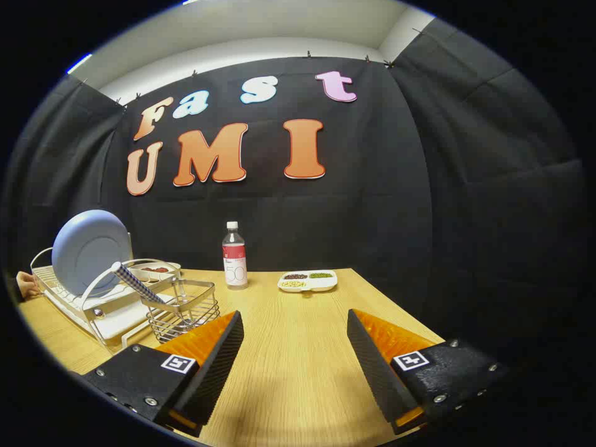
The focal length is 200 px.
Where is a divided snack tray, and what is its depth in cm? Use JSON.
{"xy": [307, 280], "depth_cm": 50.0}
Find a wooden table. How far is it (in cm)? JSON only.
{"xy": [287, 371], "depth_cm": 16.3}
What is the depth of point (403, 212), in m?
0.686
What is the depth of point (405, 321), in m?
0.248
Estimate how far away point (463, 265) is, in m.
0.514
